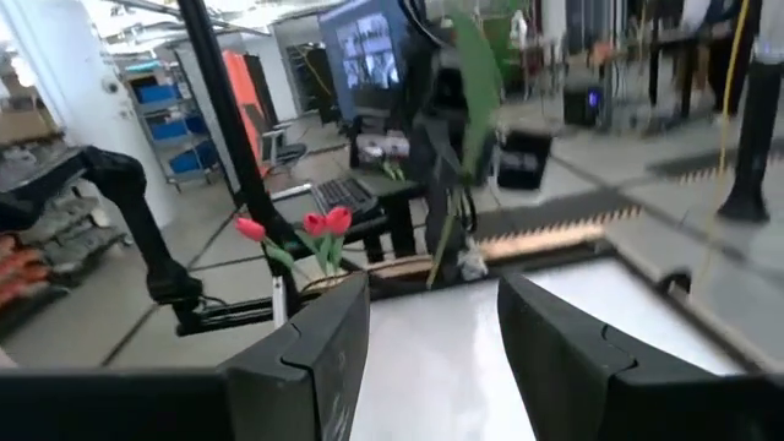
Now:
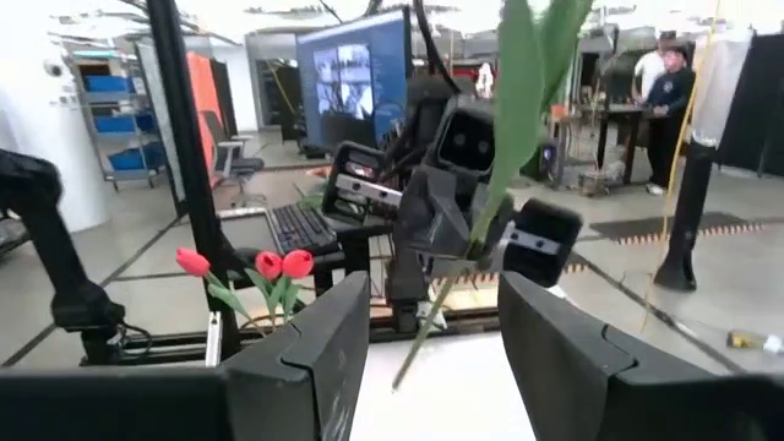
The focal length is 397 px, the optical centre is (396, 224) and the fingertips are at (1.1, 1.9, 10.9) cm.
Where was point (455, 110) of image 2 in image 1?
[439, 63]
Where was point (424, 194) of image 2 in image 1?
[426, 142]
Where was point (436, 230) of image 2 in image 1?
[439, 170]
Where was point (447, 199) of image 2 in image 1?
[443, 142]
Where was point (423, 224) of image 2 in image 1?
[428, 167]
